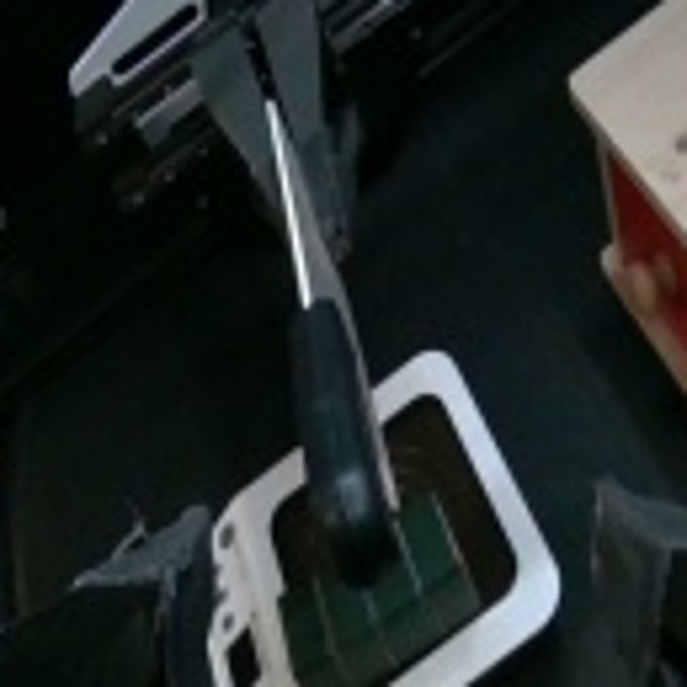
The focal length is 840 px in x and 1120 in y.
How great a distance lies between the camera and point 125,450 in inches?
24.21

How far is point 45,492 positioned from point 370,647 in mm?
337

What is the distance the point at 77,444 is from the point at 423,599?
350mm

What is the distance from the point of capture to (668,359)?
0.46 meters

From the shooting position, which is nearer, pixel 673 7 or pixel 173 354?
pixel 673 7

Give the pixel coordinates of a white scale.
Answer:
(359, 593)

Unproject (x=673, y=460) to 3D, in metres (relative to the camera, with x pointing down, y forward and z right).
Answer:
(0.046, 0.436, 0.175)

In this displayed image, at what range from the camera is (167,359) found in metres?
0.65

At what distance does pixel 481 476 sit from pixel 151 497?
0.25 metres

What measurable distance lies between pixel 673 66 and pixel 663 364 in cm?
12.4

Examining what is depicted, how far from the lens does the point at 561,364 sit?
1.627 ft

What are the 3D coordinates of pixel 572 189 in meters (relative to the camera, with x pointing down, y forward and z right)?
(-0.077, 0.563, 0.153)

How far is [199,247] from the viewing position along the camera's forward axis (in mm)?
687

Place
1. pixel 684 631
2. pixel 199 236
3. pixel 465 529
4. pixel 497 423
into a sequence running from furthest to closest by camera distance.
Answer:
pixel 199 236 > pixel 497 423 > pixel 465 529 > pixel 684 631

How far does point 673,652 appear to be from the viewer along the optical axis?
11.9 centimetres

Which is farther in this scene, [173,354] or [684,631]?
[173,354]

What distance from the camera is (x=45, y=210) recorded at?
31.33 inches

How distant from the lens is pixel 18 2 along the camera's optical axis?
70.7 cm
